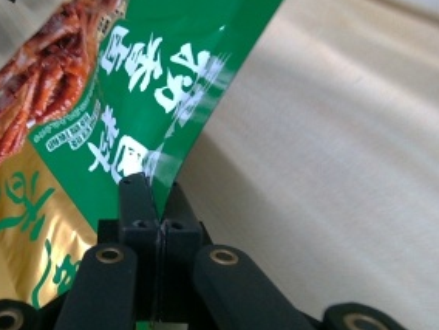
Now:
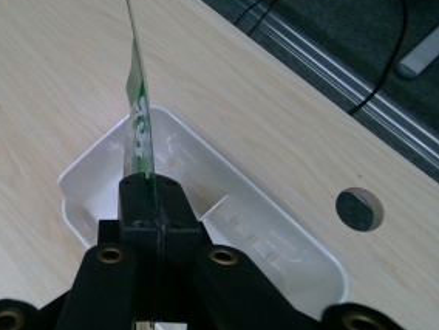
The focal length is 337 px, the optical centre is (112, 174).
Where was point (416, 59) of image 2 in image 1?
out of view
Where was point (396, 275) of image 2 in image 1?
out of view
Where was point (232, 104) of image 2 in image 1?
out of view
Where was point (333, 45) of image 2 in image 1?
out of view
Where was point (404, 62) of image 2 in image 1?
out of view
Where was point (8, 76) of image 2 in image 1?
out of view
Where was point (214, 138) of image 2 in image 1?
out of view
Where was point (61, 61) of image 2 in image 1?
out of view
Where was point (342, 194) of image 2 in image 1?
out of view
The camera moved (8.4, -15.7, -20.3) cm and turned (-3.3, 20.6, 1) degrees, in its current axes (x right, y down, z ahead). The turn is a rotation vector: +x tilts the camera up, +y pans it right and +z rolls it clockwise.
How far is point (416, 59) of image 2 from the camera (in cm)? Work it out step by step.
Match in image 1: out of view, so can't triangulate
Depth ≈ 109.5 cm
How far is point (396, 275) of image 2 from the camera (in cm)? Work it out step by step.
Match in image 1: out of view, so can't triangulate
Depth ≈ 34.4 cm
